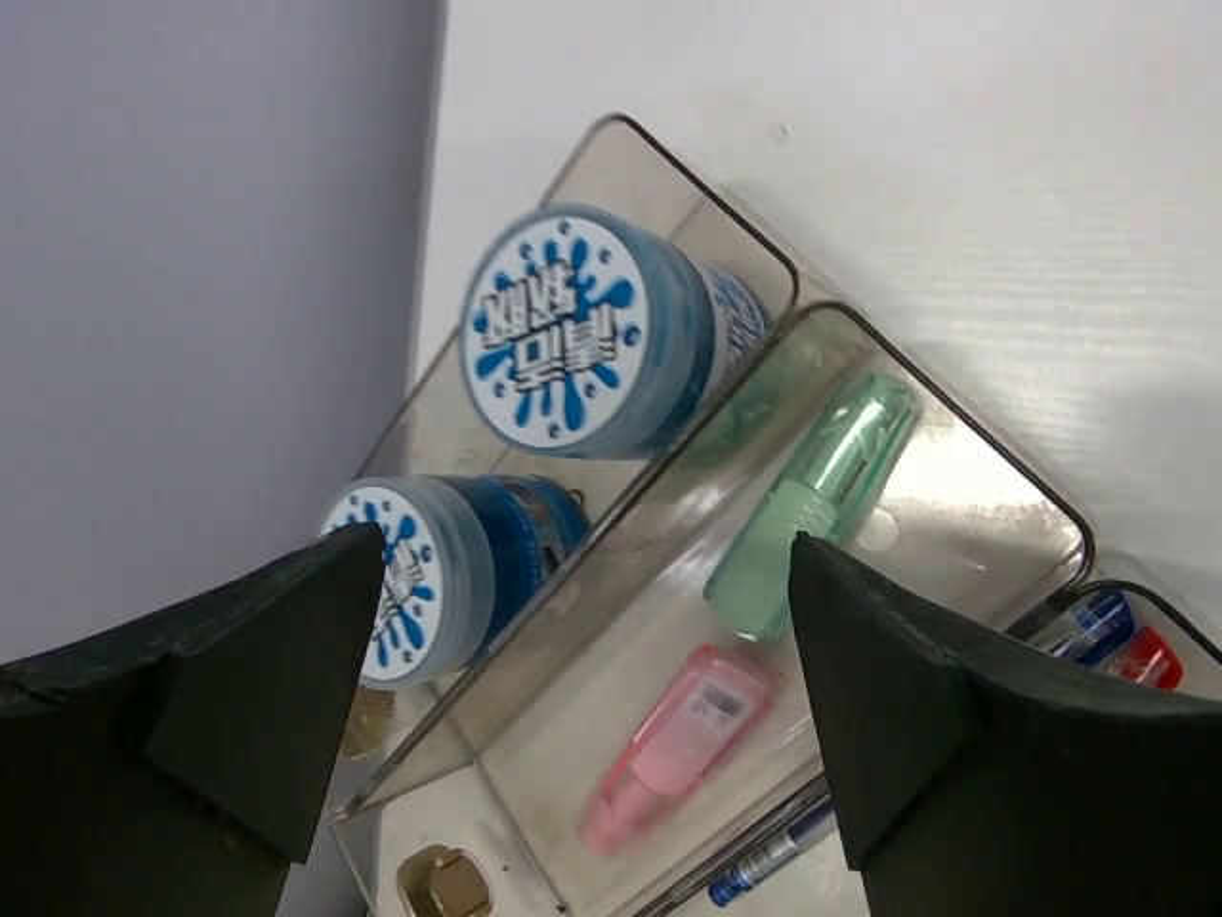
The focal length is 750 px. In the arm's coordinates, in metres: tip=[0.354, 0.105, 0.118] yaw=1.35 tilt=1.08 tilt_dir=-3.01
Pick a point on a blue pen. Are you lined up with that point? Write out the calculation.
Blue pen: pixel (787, 845)
Spot straight below the gripper: (755, 546)
Error right in the image: about 0.007 m
Error up in the image: about -0.089 m
Image right, in the arm's axes = (cos(yaw), sin(yaw)) = (cos(1.35), sin(1.35)) = (0.219, 0.976)
Image up, in the arm's axes = (-sin(yaw), cos(yaw)) = (-0.976, 0.219)
Move = error right * image right + error up * image up = 0.007 * (0.219, 0.976) + (-0.089) * (-0.976, 0.219) = (0.088, -0.013) m
Goal = tip + move = (0.354, 0.105) + (0.088, -0.013) = (0.442, 0.092) m
Length of the move = sqrt(0.088^2 + (-0.013)^2) = 0.089 m
Lined up (within 0.02 m)? 0.089 >= 0.02, so no
